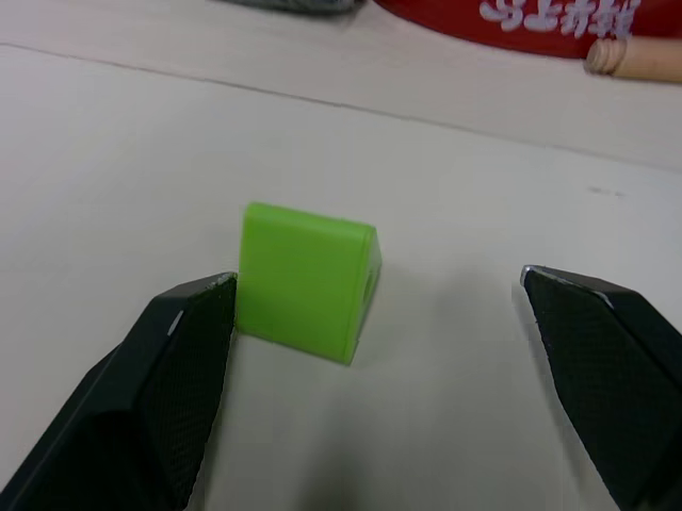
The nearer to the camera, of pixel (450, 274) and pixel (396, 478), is pixel (396, 478).
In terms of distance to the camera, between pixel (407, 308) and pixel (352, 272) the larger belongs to pixel (407, 308).
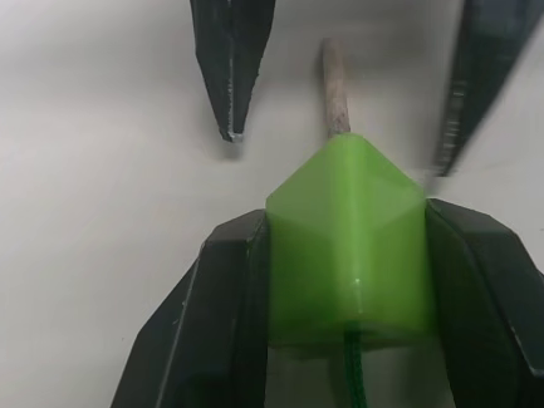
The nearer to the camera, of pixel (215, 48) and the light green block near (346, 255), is the light green block near (346, 255).
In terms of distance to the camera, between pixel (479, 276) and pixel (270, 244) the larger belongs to pixel (270, 244).
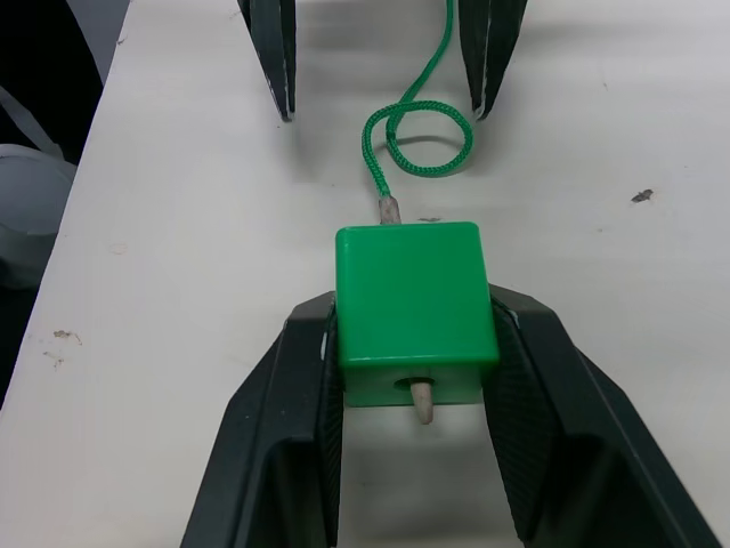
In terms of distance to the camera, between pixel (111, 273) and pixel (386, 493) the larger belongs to pixel (111, 273).
